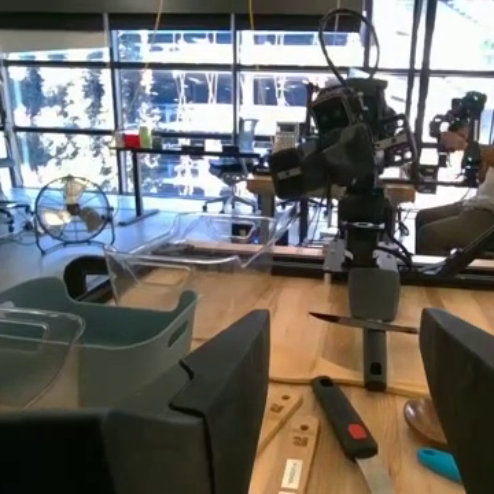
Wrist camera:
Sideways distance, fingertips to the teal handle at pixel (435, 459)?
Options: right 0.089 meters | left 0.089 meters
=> right 0.089 meters
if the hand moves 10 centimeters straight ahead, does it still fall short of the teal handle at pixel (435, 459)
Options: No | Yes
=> Yes
